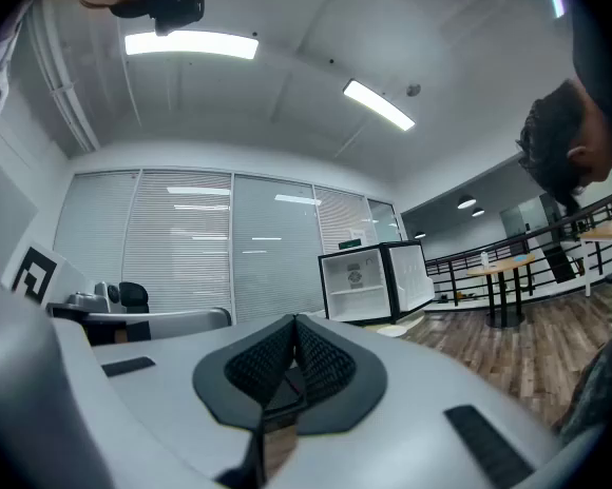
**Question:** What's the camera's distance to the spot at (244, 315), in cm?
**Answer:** Around 143cm.

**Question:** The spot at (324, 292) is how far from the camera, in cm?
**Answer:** It's roughly 103cm from the lens.

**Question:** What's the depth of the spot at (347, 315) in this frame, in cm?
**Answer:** Somewhere near 103cm.

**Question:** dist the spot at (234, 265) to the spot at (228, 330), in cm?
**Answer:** Straight line: 159cm.

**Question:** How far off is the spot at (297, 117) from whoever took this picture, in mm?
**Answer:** 2273mm.

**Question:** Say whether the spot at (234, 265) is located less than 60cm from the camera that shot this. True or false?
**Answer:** false

